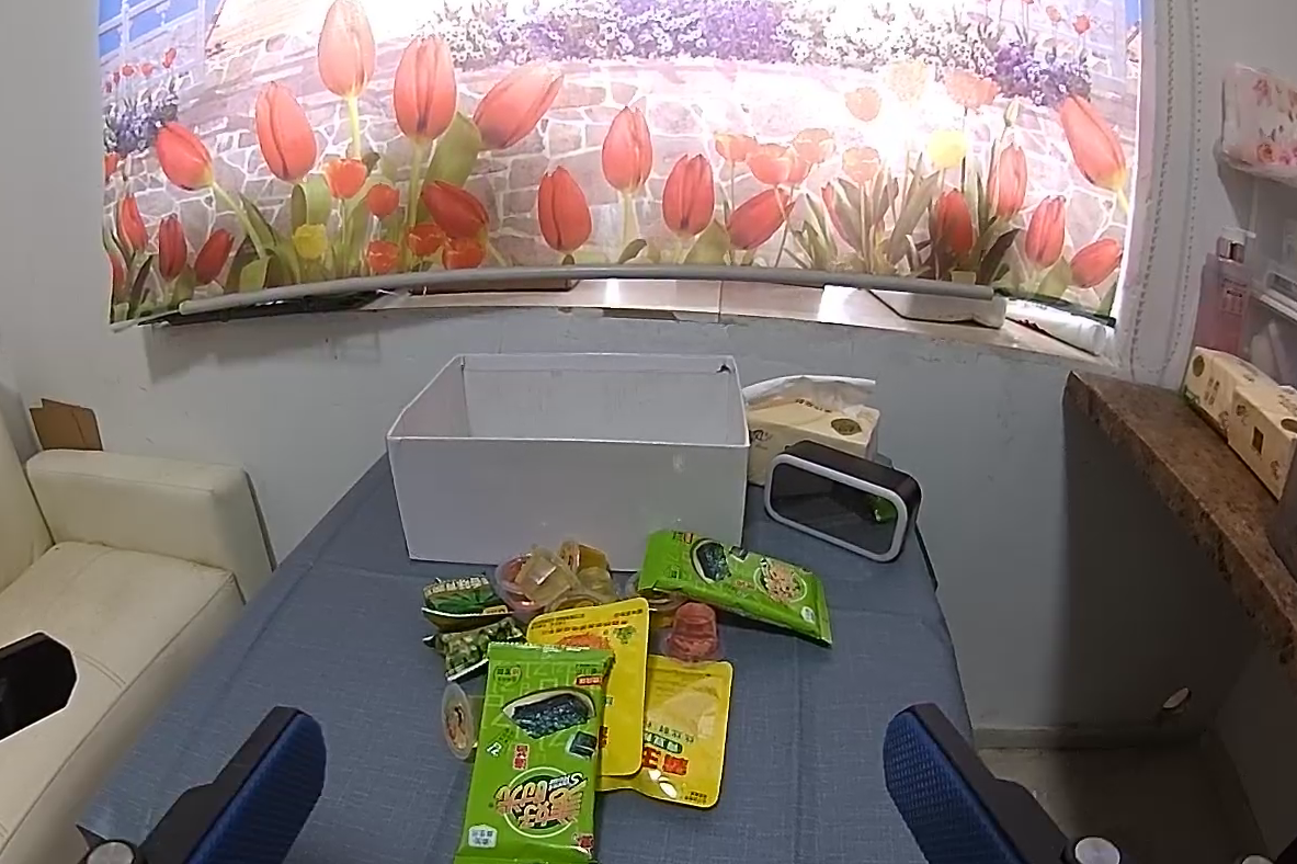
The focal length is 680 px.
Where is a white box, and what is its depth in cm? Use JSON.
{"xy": [515, 451], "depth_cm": 51.0}
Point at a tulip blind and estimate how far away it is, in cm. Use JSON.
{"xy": [638, 15], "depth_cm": 58.5}
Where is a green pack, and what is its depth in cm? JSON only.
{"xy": [534, 777], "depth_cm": 35.9}
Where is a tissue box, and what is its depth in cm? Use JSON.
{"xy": [784, 421], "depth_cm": 63.1}
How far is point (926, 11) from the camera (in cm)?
52.7
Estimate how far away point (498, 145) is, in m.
0.687
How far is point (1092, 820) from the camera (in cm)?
89.6
